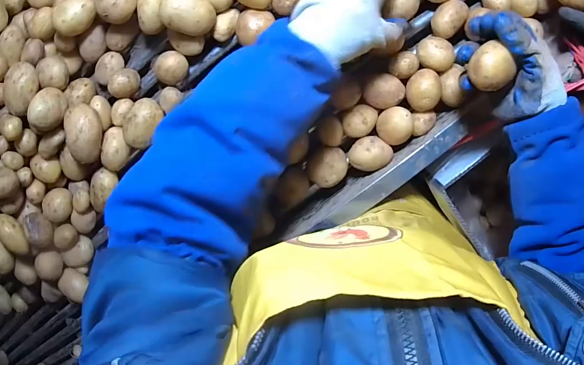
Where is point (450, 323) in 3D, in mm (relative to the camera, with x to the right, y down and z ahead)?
(75, 72, 147)

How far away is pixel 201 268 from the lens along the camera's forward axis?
0.250 metres

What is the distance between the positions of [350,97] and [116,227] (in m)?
0.287

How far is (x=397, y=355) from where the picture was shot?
5.57 inches

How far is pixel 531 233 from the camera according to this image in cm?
29.6

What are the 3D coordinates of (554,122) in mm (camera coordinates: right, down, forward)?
(244, -49, 253)

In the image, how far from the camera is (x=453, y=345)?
0.451 feet

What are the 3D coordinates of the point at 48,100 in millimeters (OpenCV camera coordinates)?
(-309, -89, 347)

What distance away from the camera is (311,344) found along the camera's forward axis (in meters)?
0.153

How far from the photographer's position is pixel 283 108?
0.865ft

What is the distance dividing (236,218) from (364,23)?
0.660ft

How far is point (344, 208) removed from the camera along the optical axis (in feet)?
1.361

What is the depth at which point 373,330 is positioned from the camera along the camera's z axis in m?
0.152

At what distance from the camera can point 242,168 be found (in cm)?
25.6
